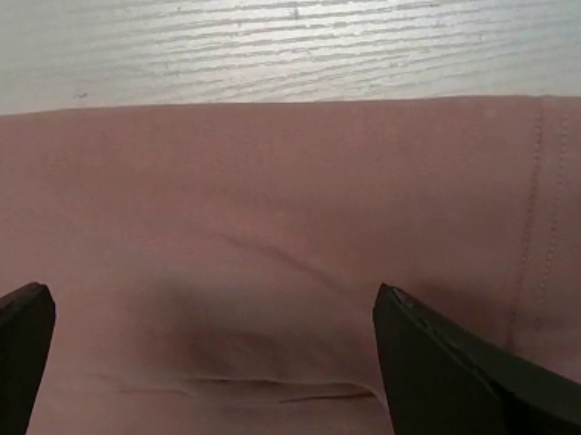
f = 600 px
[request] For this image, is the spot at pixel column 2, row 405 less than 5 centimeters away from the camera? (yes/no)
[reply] no
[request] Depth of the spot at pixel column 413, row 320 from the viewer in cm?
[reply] It's 12.2 centimeters away.
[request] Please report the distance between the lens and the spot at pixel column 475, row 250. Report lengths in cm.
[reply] Roughly 18.5 centimeters.
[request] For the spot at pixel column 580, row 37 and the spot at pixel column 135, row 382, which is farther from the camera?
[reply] The spot at pixel column 135, row 382 is deeper.
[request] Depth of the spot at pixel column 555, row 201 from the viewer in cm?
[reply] It's roughly 17.6 centimeters from the lens.
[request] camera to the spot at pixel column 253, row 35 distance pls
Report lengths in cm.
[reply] I'd estimate 18.8 centimeters.
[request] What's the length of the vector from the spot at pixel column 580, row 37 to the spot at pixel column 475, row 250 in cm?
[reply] About 6.5 centimeters, straight-line.
